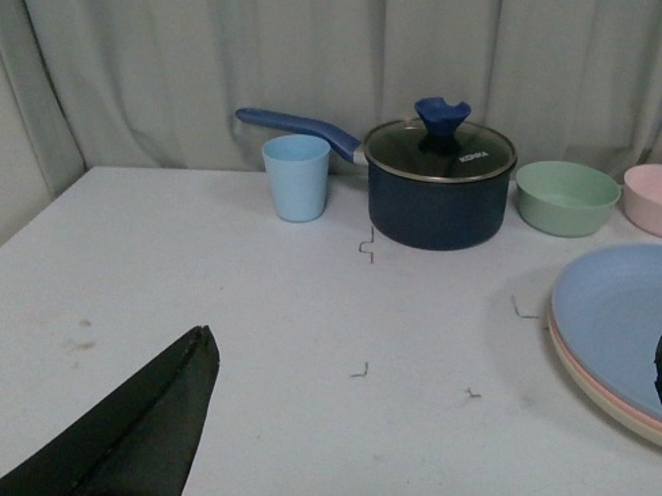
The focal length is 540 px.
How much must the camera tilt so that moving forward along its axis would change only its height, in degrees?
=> 57 deg
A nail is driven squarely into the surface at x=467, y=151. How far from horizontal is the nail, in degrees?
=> 86 deg
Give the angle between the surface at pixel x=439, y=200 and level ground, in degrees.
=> 83 deg
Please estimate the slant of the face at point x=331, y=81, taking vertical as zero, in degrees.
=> 5 deg
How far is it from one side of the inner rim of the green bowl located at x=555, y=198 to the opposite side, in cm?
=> 11.4 cm
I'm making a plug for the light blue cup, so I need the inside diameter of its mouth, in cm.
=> 6.7 cm
